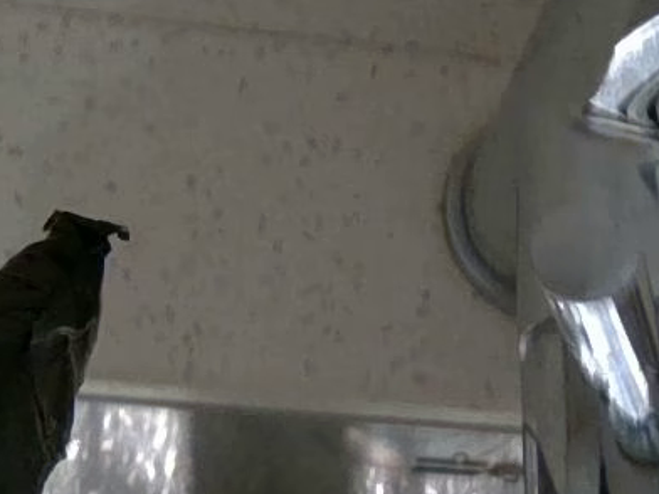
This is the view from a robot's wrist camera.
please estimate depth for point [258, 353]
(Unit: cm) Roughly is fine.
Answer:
24
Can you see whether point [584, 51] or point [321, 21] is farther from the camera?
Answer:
point [321, 21]
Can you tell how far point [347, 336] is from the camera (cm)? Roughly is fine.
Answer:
25
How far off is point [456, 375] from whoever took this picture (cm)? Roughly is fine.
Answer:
24
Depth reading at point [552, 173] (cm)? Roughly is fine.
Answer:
19
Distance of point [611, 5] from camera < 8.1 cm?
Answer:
No
